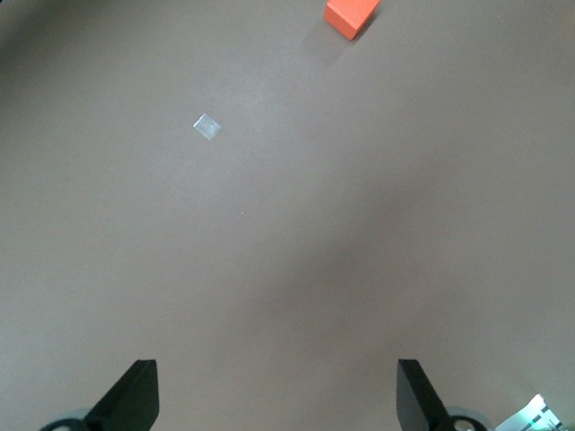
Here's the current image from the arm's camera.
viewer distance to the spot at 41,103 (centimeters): 54.3
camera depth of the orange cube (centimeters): 49.0
